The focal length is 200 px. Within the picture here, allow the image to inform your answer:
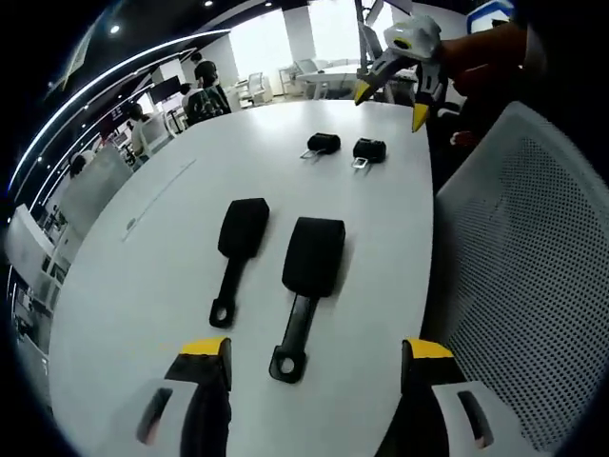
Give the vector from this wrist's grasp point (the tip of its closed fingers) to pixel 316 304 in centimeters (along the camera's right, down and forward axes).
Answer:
(-0.1, -0.2, 6.4)

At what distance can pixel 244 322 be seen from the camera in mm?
178

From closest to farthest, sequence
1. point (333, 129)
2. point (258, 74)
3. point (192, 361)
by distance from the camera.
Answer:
point (192, 361), point (333, 129), point (258, 74)

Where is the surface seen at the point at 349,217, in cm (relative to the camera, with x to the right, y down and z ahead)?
(4.3, -3.0, 23.6)

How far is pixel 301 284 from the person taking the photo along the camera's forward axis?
6.85 inches

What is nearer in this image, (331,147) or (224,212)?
(224,212)

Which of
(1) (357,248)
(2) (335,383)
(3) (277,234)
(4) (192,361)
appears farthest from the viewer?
(3) (277,234)

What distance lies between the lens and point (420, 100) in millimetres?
209

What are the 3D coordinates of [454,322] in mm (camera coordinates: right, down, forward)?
(130, 73, 143)

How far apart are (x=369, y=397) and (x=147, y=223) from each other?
458 millimetres

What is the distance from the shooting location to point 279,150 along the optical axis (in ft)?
1.190

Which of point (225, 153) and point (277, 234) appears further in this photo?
point (225, 153)

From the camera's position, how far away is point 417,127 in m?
0.239

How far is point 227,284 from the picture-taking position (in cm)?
19.8

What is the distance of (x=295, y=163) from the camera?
32.4 cm

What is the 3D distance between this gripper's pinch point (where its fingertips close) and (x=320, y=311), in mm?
60

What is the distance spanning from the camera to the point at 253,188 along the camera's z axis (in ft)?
0.976

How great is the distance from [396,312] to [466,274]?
8.2cm

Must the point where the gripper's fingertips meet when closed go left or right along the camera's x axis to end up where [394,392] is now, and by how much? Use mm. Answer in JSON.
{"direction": "right", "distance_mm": 62}

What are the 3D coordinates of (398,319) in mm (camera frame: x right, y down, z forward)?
(75, 68, 159)

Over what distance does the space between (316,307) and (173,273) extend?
0.652 feet

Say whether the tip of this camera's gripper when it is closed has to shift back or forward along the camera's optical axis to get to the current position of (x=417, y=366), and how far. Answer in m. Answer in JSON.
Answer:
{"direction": "back", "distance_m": 0.046}

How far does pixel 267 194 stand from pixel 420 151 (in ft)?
0.925

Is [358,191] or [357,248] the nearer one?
[357,248]

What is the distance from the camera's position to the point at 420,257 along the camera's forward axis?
0.625ft

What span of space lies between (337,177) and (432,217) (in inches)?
5.73

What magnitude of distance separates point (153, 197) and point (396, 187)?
0.516m
